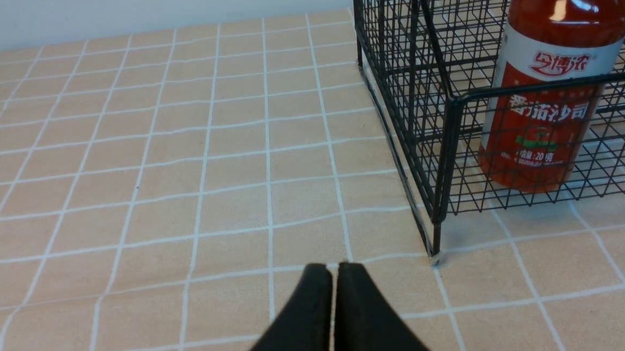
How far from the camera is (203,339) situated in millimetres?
266

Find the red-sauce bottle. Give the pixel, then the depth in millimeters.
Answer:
(547,101), 248 millimeters

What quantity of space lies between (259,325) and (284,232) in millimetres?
69

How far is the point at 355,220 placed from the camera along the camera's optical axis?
0.323 m

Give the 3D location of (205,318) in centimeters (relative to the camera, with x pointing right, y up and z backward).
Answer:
(-6.0, -8.1, -27.5)

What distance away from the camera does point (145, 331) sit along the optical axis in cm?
27.2

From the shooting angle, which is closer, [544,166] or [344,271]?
[344,271]

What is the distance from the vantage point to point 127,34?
1.858 feet

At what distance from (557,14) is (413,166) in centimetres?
12.4

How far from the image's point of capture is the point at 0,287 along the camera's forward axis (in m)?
0.305

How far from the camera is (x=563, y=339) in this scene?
248 mm

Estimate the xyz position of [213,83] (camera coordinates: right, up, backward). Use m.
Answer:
(-0.095, 0.089, -0.471)

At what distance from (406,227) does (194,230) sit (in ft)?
0.461

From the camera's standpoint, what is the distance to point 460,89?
42.4 cm

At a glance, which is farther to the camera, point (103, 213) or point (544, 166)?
point (103, 213)

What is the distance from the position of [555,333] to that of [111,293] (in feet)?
0.821

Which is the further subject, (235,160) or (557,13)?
(235,160)

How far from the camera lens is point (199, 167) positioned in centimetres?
37.8
